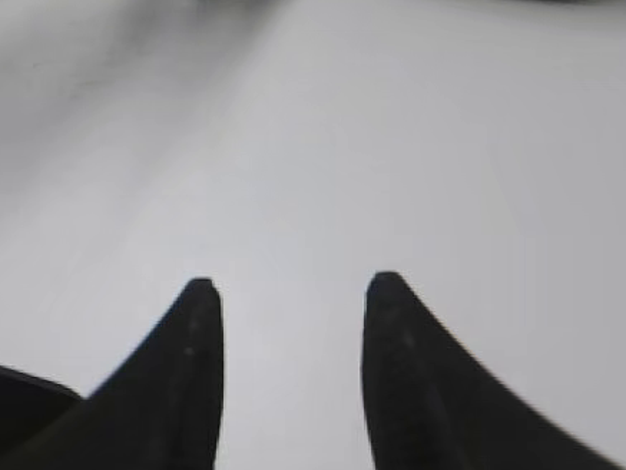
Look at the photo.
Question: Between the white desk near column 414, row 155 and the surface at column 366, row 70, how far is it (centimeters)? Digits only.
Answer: 7.5

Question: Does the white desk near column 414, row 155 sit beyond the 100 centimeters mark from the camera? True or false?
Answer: false

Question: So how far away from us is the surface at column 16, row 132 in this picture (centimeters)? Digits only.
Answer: 42.9

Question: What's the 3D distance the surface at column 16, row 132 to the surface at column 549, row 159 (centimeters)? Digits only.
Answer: 32.1

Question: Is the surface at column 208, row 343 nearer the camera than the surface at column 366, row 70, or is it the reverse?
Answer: surface at column 208, row 343

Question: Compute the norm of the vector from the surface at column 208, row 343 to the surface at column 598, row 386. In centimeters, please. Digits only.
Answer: 28.3

